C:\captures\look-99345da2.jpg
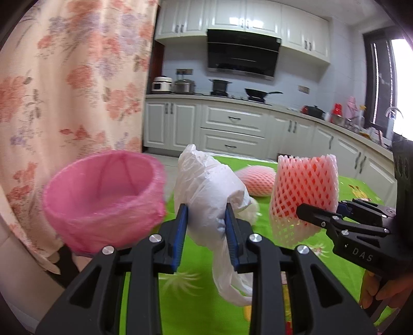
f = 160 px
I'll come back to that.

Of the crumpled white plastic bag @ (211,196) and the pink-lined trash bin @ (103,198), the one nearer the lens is the crumpled white plastic bag.
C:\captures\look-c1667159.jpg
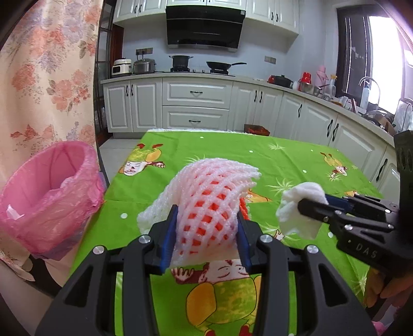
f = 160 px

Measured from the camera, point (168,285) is 5.7 inches away.
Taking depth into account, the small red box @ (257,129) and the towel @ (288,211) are 63.2 inches apart.
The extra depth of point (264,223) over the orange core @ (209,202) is 5.3 inches.
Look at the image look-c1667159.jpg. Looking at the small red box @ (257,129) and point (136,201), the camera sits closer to point (136,201).
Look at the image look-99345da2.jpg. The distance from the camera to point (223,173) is 5.0 inches.
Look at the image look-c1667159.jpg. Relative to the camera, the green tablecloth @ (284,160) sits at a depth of 15.5 inches.
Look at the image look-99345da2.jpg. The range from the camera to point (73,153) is 13.0 inches.
